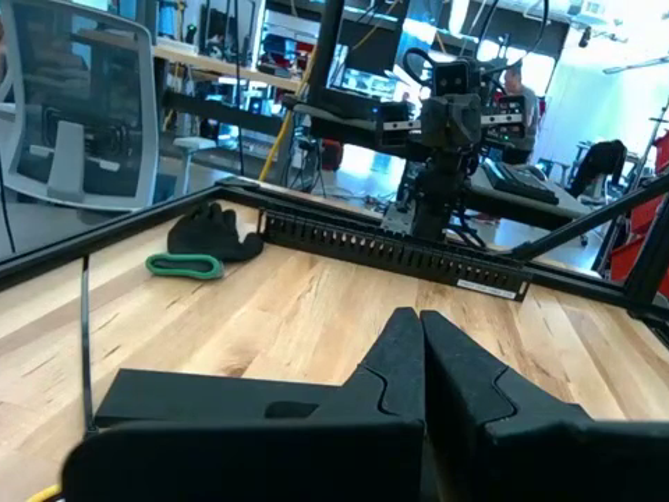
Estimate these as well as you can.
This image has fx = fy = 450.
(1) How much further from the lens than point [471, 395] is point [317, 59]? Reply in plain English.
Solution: Point [317, 59] is 40.3 inches farther back.
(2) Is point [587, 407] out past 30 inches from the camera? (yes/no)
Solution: no
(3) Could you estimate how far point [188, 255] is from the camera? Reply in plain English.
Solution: About 20.1 inches from the camera.
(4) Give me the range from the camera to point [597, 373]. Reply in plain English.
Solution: Maybe 19.0 inches.
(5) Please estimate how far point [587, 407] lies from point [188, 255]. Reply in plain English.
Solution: 17.4 inches or so.
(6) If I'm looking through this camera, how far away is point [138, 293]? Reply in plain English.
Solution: It's 17.6 inches away.
